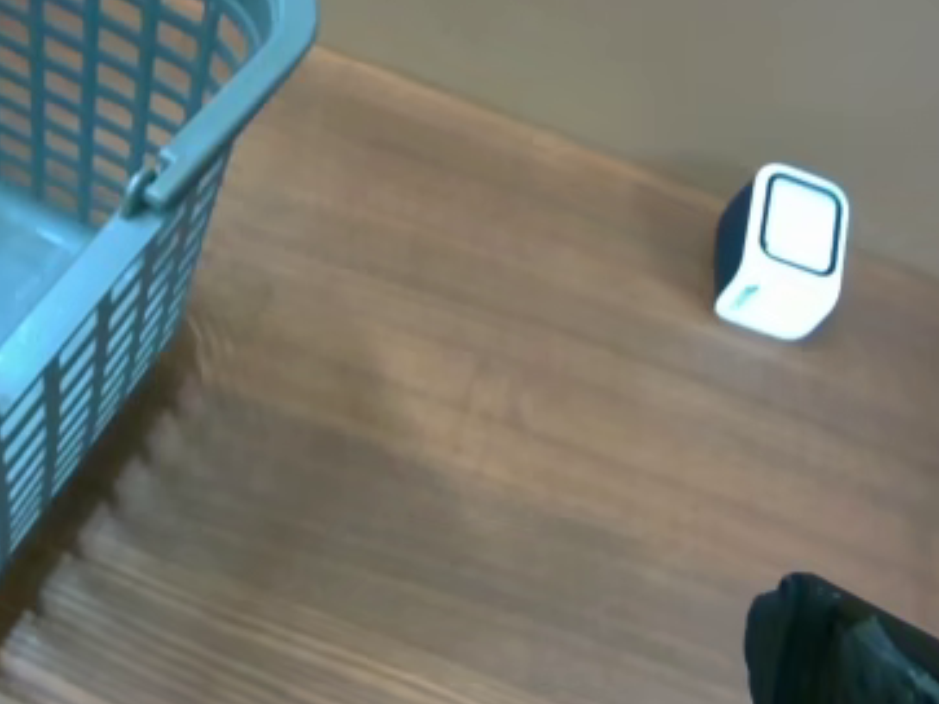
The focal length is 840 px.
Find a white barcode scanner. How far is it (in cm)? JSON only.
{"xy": [785, 226], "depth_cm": 70.2}
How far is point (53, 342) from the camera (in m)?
0.258
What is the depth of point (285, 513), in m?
0.538
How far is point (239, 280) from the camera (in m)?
0.629
